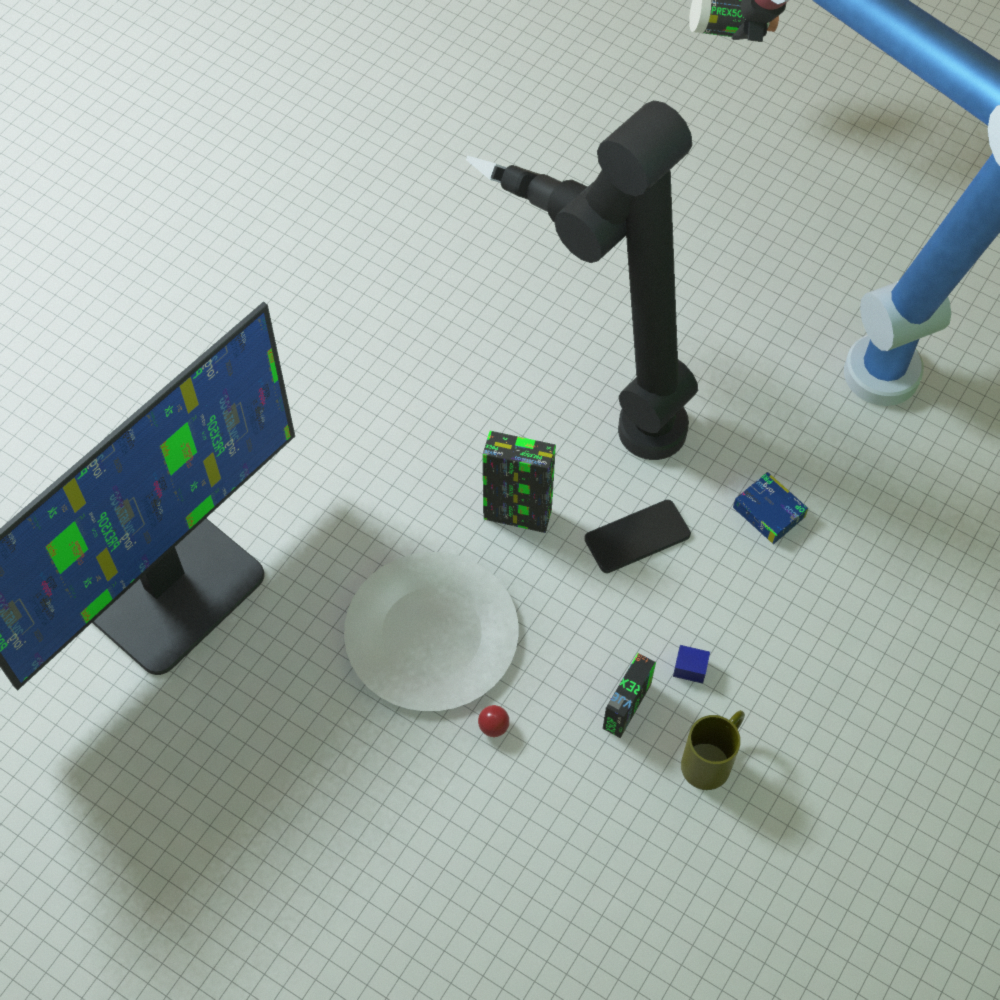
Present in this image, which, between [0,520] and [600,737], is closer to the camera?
[600,737]

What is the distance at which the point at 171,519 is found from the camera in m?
2.146

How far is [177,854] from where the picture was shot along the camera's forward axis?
2106 millimetres

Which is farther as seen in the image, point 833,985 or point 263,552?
point 263,552

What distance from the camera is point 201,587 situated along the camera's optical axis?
7.487ft

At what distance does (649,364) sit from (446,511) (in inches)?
14.58

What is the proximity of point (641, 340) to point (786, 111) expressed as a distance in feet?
2.448

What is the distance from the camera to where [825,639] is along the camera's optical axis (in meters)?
2.256

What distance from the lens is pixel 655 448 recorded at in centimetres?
236.7

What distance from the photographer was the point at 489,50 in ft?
9.164

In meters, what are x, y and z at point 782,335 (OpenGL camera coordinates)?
(0.438, 0.255, -2.505)

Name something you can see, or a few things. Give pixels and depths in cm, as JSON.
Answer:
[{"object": "monitor", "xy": [147, 515], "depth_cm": 208.9}, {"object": "block", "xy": [691, 664], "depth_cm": 220.2}]

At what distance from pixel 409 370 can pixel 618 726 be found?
0.663m

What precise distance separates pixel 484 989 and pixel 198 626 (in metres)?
0.635

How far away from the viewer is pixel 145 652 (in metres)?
2.234

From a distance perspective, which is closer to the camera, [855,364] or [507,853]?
[507,853]

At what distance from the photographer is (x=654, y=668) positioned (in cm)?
217.0

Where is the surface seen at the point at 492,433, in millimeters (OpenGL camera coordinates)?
(-10, 90, -2200)
